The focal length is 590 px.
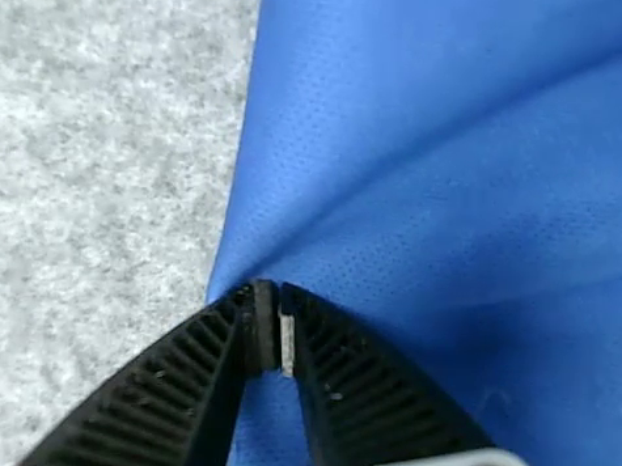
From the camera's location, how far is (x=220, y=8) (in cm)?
10.9

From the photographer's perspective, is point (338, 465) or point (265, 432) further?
point (265, 432)

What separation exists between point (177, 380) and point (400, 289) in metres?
0.045

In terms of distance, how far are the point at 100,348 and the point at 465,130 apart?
8.1cm

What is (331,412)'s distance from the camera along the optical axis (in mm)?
90

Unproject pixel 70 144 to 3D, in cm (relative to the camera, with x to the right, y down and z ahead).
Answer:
(-4.5, -1.7, 11.1)

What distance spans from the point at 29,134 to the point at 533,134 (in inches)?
3.72

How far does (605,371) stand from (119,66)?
112 mm

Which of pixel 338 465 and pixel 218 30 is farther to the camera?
pixel 218 30

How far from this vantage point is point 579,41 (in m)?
0.105

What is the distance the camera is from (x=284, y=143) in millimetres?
108

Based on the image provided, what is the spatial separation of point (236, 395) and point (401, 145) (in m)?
0.055

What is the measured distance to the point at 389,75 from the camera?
4.15 inches

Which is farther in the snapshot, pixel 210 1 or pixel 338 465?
pixel 210 1

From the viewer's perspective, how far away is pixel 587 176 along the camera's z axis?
0.367 feet

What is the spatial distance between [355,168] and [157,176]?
3.7 centimetres

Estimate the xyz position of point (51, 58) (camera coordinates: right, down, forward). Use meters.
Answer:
(-0.049, -0.033, 0.109)

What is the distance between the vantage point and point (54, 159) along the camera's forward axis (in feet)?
0.364

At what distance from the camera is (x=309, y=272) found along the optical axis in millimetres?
115

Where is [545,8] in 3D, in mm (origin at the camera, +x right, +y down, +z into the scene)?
(40, -39, 103)

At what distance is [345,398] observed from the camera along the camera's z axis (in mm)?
93
